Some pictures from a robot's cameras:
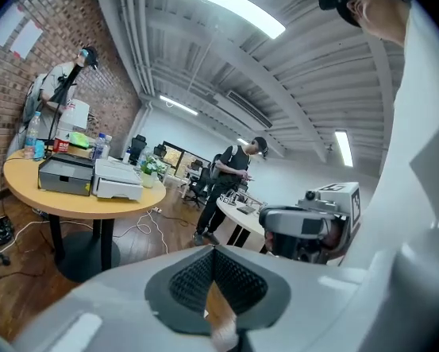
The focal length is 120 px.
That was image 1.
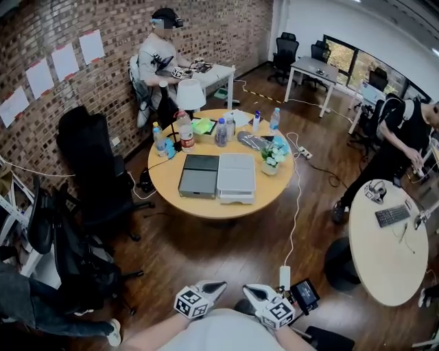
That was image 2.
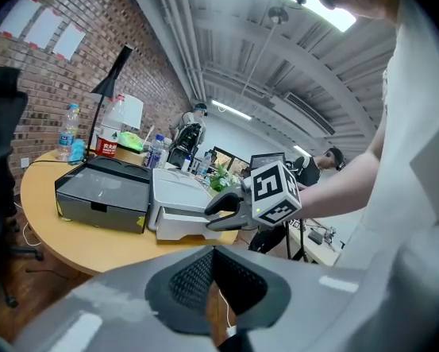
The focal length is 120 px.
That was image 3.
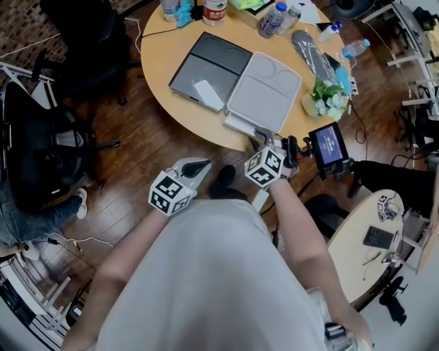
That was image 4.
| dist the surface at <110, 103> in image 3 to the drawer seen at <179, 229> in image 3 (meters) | 0.55 |
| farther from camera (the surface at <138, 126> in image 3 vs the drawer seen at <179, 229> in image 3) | surface at <138, 126> in image 3 |
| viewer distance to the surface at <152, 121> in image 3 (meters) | 2.27 |
